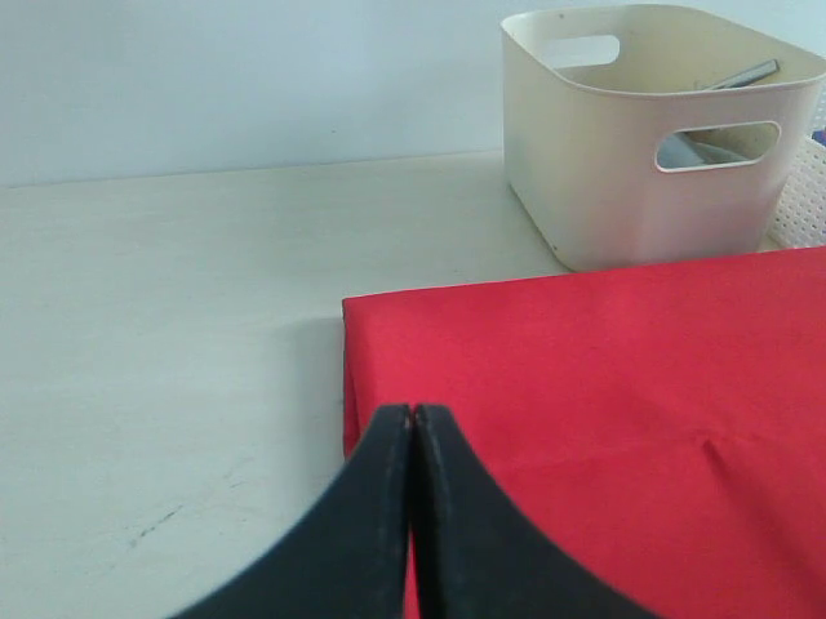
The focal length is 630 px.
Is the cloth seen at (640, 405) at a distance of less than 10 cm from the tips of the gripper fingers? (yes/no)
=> No
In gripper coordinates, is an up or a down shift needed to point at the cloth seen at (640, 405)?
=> Down
